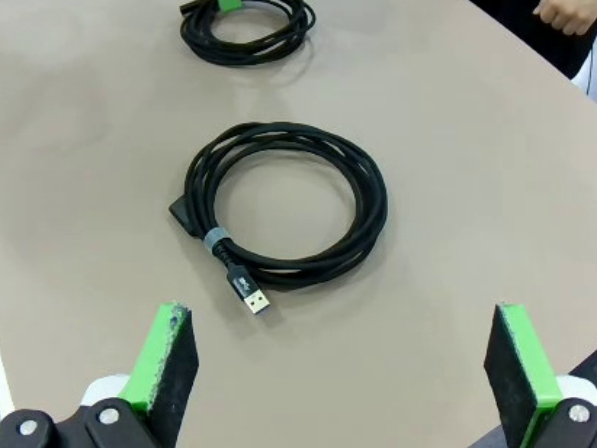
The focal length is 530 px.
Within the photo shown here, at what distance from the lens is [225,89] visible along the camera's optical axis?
481 millimetres

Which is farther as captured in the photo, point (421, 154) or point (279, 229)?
point (421, 154)

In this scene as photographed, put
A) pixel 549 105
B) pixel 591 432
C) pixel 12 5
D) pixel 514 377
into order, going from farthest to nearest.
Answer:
pixel 12 5 → pixel 549 105 → pixel 514 377 → pixel 591 432

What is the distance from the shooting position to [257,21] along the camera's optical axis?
1.822 ft

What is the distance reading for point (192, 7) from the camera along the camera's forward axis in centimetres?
54.3

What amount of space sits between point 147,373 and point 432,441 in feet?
0.793

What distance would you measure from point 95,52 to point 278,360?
0.396 metres

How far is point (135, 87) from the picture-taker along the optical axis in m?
0.483

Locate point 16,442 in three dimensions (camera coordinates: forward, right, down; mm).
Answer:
(84, -54, 41)

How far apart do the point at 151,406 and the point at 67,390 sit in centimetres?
25.0

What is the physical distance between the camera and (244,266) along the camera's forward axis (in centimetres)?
35.1

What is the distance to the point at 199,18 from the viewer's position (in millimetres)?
531

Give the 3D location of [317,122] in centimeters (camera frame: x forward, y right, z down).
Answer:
(45.7, 1.6, -9.0)

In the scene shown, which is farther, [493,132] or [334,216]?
[493,132]

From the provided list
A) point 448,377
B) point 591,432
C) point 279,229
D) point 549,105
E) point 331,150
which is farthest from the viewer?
point 549,105

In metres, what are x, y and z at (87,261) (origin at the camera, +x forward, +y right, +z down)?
(0.367, -0.156, 0.028)

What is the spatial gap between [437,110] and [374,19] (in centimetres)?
16.3

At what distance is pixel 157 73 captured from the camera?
49.7 centimetres

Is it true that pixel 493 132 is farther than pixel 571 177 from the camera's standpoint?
Yes

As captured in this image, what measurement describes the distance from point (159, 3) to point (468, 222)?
442mm

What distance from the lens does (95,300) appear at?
34.8 centimetres

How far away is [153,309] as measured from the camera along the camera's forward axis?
345 millimetres

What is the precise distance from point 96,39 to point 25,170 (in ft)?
0.652
